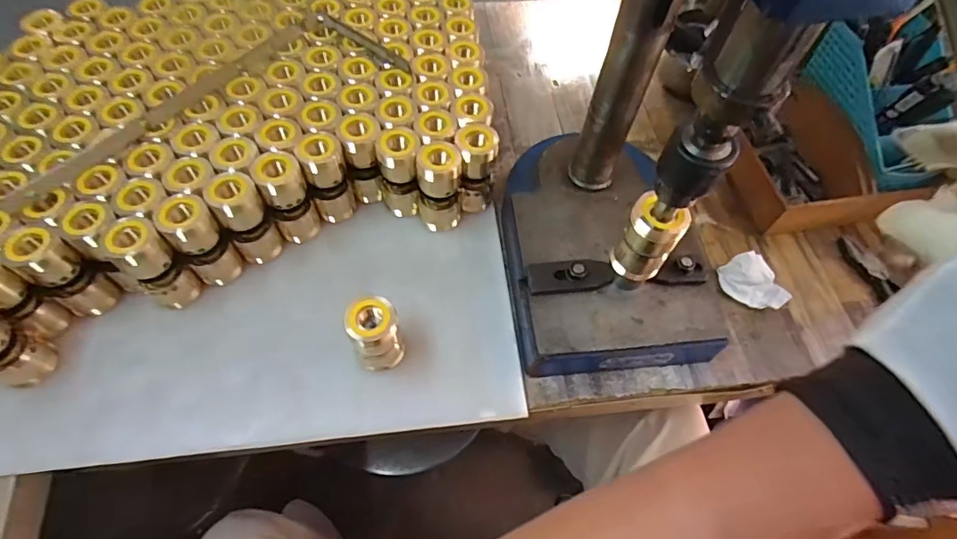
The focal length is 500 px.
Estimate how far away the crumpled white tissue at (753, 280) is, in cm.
49.5
